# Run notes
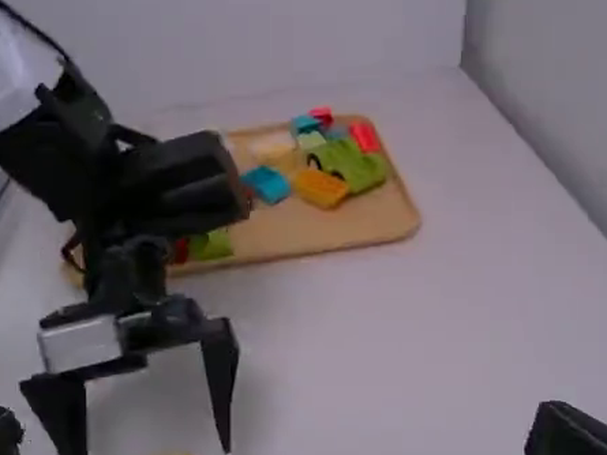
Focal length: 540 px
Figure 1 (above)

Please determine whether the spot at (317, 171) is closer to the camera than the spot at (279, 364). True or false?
False
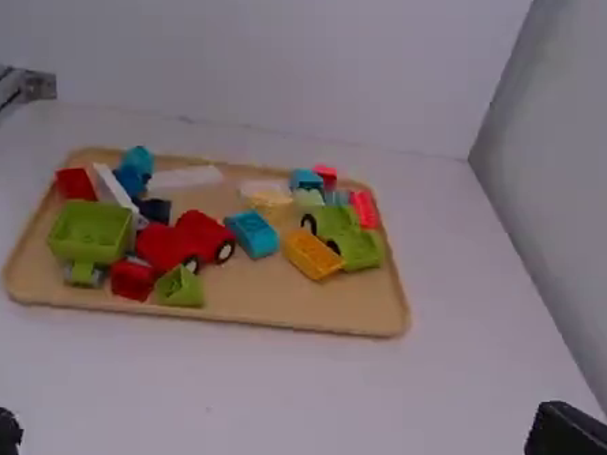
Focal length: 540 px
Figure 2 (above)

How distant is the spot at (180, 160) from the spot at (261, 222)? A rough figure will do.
I'd say 17 cm.
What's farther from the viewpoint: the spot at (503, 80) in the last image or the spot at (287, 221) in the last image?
It's the spot at (503, 80) in the last image.
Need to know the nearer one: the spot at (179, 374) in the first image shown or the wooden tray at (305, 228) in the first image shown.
It looks like the spot at (179, 374) in the first image shown is nearer.
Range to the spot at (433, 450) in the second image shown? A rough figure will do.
It's roughly 42 cm from the lens.
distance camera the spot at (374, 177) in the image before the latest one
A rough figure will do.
I'd say 61 cm.
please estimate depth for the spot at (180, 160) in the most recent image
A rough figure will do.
Roughly 68 cm.
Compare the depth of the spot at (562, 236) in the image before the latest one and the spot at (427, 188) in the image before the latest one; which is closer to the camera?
The spot at (562, 236) in the image before the latest one is closest.
